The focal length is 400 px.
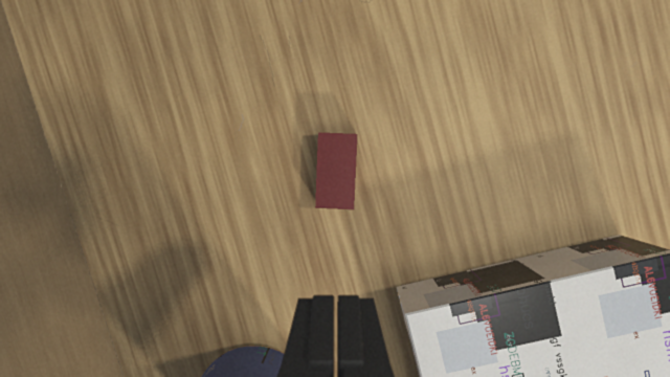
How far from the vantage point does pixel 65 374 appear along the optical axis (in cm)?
110.1

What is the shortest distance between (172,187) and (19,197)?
1.102m

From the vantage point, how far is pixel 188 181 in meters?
0.243

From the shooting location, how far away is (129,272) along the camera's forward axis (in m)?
0.250

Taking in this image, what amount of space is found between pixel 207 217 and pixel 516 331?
180mm

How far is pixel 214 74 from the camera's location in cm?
23.7

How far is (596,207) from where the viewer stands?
233 mm

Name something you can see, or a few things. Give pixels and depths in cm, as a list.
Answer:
- block (336, 171): 22.2 cm

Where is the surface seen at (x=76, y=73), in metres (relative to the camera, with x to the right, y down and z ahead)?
(-0.154, -0.068, 0.241)

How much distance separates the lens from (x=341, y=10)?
231 millimetres

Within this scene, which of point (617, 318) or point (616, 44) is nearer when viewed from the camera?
point (617, 318)

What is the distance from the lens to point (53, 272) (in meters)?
1.079

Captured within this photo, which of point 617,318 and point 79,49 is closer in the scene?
point 617,318

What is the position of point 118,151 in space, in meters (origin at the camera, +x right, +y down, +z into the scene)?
(-0.130, -0.022, 0.244)

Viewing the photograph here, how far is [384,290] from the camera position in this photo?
243 millimetres

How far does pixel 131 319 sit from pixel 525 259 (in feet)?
0.790

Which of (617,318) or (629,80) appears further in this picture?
(629,80)

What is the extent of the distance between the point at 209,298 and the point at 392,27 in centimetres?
19.4
